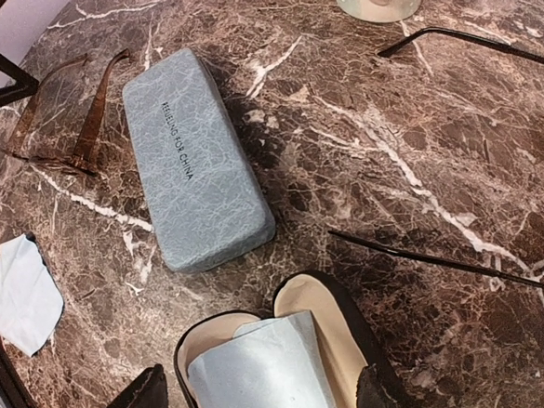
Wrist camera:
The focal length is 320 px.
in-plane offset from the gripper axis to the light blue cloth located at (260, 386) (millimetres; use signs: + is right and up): -1, -62
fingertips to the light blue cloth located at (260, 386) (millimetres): 76
